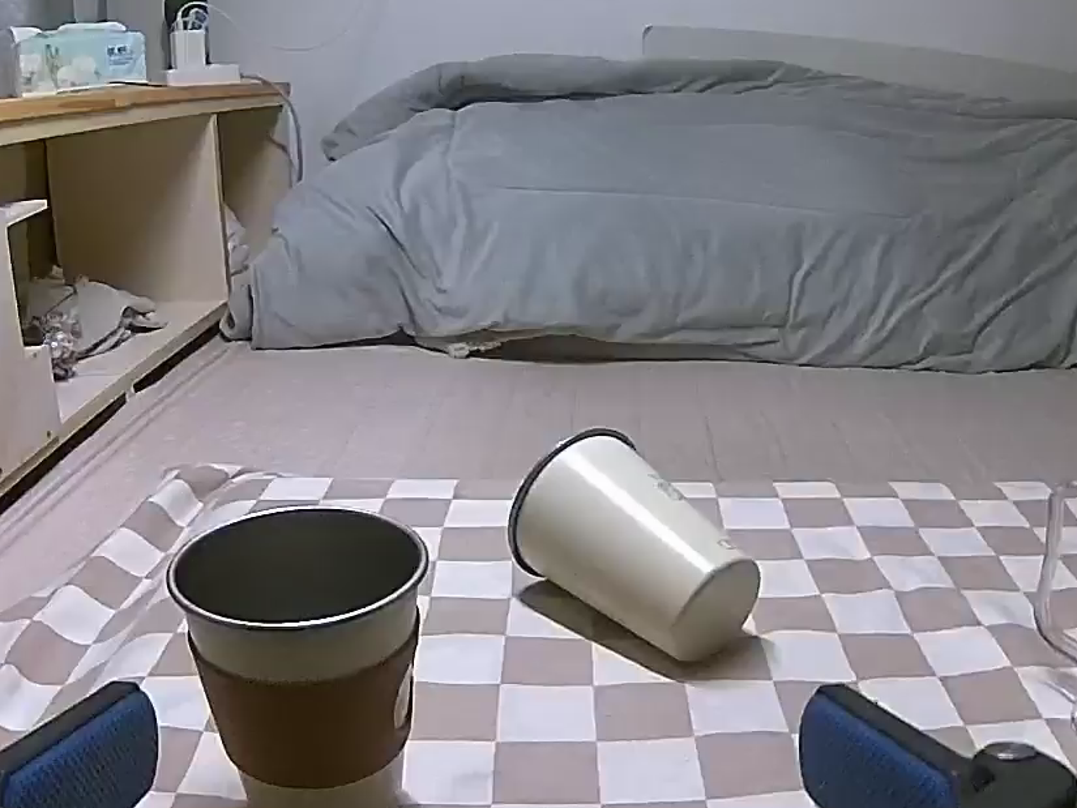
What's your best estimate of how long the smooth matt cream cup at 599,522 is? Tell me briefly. Roughly 12.2cm at its longest.
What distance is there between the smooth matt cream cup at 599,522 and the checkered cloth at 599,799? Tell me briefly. Just about 13.8cm.
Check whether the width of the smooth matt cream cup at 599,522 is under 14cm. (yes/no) Yes
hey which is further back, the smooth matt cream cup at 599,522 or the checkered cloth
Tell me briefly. The smooth matt cream cup sits farther back.
